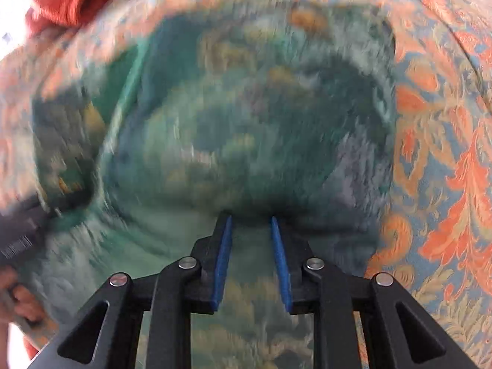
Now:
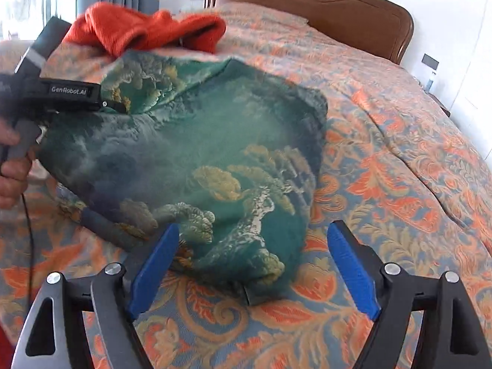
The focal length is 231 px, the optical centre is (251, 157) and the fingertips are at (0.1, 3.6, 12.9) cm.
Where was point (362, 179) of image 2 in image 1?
[449, 221]
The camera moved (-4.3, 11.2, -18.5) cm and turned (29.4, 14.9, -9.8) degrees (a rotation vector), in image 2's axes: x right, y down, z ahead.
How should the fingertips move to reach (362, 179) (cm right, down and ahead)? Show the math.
Match in image 1: (449, 221)
Lens distortion: too large to triangulate
Estimated depth ≈ 30.0 cm
Right of the camera ≈ 15.9 cm
Down from the camera ≈ 3.1 cm
Offset = (right, down, depth) - fingertips = (15.9, 3.1, 30.0) - (0.1, 3.6, 12.9) = (15.8, -0.5, 17.1) cm
Between the fingers? no
